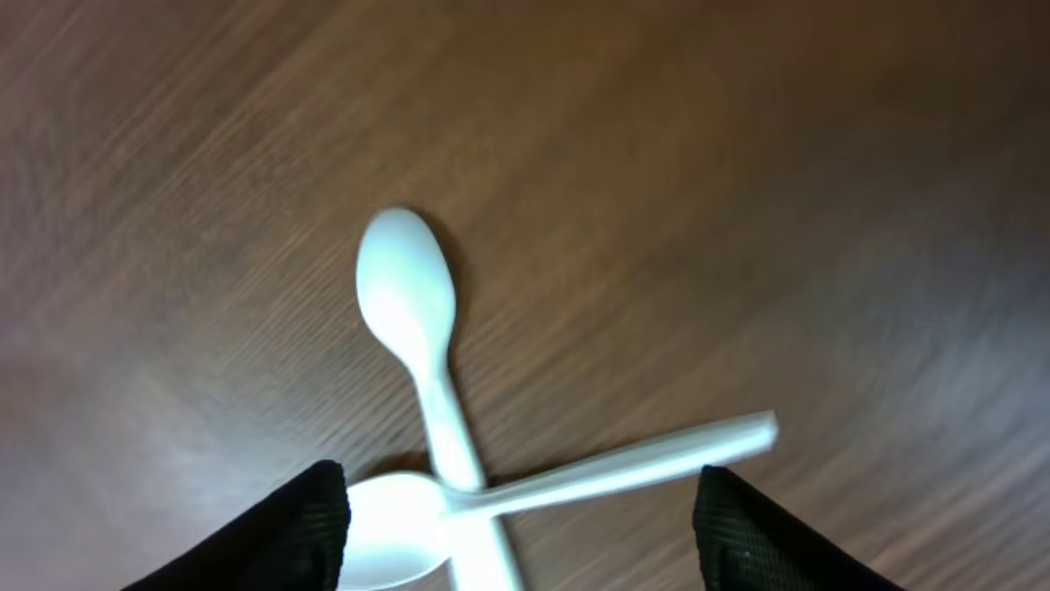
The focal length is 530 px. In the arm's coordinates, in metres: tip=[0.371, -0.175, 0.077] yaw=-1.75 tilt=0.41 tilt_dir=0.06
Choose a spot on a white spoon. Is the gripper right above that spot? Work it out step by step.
White spoon: pixel (410, 511)
Going straight down, the gripper lands at: (547, 388)
Error right in the picture ≈ -0.048 m
Error up in the picture ≈ -0.045 m
Picture right, in the arm's axes = (cos(yaw), sin(yaw)) = (cos(-1.75), sin(-1.75)) = (-0.178, -0.984)
Picture up, in the arm's axes = (-sin(yaw), cos(yaw)) = (0.984, -0.178)
Move = error right × picture right + error up × picture up = -0.048 × (-0.178, -0.984) + (-0.045) × (0.984, -0.178) = (-0.036, 0.055) m
Goal = tip + move = (0.371, -0.175) + (-0.036, 0.055) = (0.335, -0.120) m
Distance to move = √((-0.036)² + 0.055²) = 0.066 m
Lined up (within 0.02 m)? 0.066 ≥ 0.02, so no
